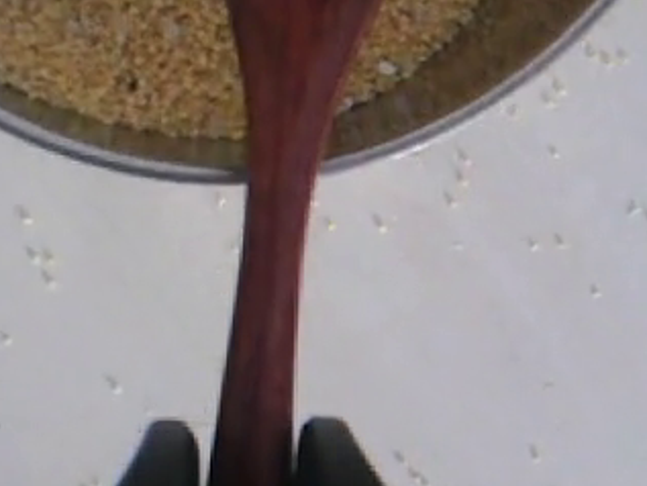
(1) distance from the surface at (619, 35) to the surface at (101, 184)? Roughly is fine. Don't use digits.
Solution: One hundred thirteen millimetres
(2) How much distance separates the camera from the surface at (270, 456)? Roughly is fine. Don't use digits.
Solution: One hundred two millimetres
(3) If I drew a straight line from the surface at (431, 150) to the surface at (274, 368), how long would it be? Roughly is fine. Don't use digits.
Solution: One hundred twenty millimetres
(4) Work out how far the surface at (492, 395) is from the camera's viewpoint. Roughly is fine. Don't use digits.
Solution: Two hundred thirty-two millimetres
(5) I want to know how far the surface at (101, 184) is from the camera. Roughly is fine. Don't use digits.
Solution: Two hundred six millimetres
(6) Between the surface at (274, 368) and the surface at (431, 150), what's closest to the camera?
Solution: The surface at (274, 368)
